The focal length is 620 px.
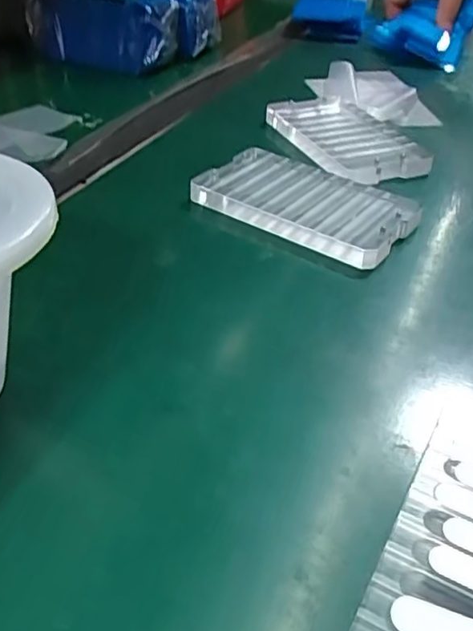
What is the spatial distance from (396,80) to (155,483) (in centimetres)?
46.0

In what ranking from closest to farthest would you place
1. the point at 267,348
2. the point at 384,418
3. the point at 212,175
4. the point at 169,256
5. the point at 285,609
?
the point at 285,609
the point at 384,418
the point at 267,348
the point at 169,256
the point at 212,175

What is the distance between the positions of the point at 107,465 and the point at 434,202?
0.257m

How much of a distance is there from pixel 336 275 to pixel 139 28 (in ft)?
1.131

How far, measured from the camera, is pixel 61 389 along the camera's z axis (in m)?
0.244

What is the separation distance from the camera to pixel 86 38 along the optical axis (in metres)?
0.565

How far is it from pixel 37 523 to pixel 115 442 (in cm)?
4.1

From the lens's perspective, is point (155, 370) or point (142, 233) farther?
point (142, 233)

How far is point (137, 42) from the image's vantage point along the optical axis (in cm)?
54.7

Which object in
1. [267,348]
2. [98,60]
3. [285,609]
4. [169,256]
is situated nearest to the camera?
[285,609]

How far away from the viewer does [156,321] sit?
288 mm

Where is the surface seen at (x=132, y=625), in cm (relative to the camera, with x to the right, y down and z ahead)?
(-3.0, 9.0, 17.8)

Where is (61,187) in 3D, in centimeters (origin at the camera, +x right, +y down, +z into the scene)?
(-10.8, -7.9, 38.3)

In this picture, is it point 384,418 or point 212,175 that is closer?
point 384,418

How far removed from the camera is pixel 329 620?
17.9 cm

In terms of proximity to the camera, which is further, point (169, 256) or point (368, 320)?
point (169, 256)

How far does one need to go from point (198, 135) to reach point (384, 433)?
310mm

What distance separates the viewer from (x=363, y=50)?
2.042 ft

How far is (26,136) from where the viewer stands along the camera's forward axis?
1.432ft

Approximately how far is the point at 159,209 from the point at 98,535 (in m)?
0.213

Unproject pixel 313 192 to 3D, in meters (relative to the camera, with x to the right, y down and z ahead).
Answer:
(0.045, -0.072, 0.362)

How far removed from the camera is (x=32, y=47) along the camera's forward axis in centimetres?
59.1

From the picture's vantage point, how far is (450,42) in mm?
619
